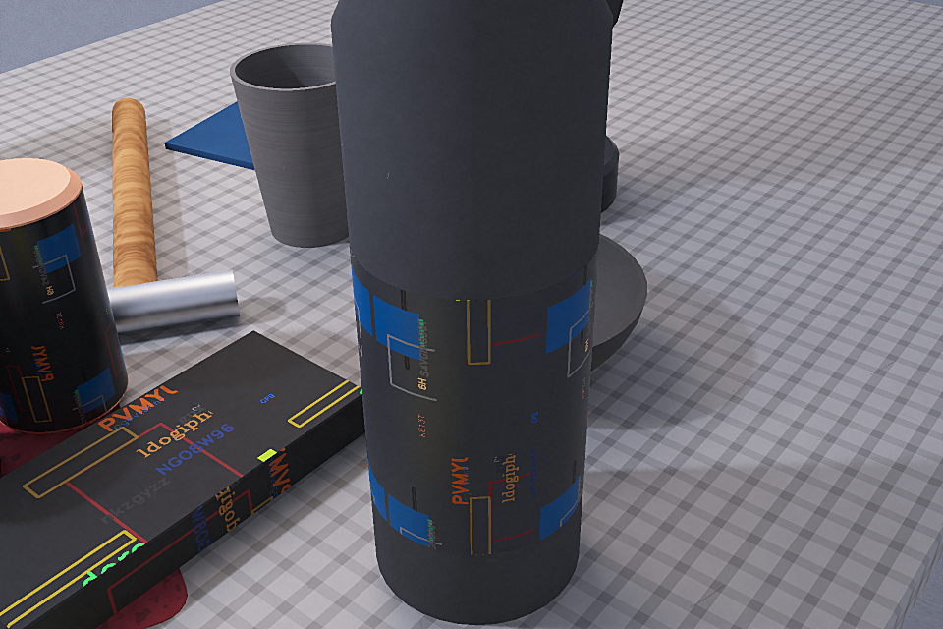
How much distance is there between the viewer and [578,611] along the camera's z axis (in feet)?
1.413

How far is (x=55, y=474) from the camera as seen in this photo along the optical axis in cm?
46.6

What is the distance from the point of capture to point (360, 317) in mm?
374

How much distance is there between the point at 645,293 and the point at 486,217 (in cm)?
23.6

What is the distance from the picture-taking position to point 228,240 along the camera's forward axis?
0.686m

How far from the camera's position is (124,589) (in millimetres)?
429

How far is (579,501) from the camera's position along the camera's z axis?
426mm

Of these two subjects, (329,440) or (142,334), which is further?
(142,334)

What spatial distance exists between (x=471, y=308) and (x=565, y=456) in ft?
0.279

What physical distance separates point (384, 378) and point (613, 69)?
2.040ft

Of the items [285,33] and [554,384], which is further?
[285,33]

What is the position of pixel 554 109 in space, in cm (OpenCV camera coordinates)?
(2.4, -6.0, 31.1)

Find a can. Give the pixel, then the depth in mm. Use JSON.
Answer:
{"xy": [53, 305], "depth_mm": 486}

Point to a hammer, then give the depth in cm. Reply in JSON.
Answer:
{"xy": [137, 245], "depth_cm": 63.0}

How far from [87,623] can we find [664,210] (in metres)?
0.448

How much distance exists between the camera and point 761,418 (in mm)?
531

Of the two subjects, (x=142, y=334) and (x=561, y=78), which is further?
(x=142, y=334)

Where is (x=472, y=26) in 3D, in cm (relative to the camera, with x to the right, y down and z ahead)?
(0.0, -8.0, 29.5)

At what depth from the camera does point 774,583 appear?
17.40 inches
